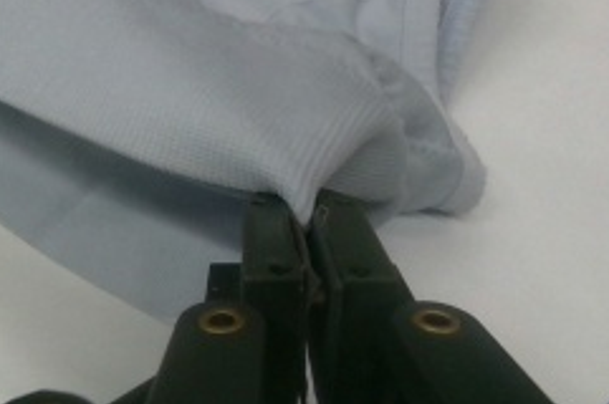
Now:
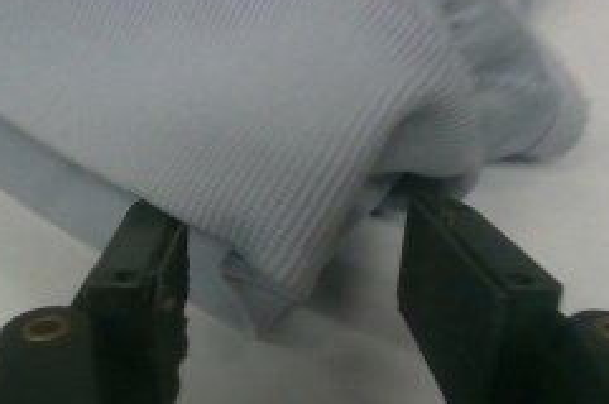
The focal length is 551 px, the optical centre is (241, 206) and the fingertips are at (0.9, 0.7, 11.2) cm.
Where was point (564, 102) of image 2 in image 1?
[468, 166]
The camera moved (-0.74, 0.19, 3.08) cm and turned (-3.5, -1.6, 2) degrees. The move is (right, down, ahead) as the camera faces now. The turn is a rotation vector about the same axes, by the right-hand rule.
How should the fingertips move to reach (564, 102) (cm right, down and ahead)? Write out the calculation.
Match in image 1: (468, 166)
Lens distortion: small
With the camera's turn undone = (468, 166) rotated by (3.5, 1.6, -2) degrees = (486, 123)
Shift in x = 486 - 564 = -78 px
Pixels from centre = 486 - 241 = 245 px
Depth = (focal length * move right - pixels from centre * move ahead) / shift = (551 * (-0.74) - 245 * 3.08) / (-78) = (-407.74 - 754.6) / (-78) = -1162.34 / (-78) = 14.9 cm
Right of the camera = (x - centre x) * depth / focal length = (564 - 241) * 14.9 / 551 = 8.7 cm
Down from the camera = (y - centre y) * depth / focal length = (102 - 206) * 14.9 / 551 = -2.8 cm
Offset = (right, down, depth) - fingertips = (8.7, -2.8, 14.9) - (0.9, 0.7, 11.2) = (7.8, -3.5, 3.7) cm
Would the fingertips close on that exact spot? no
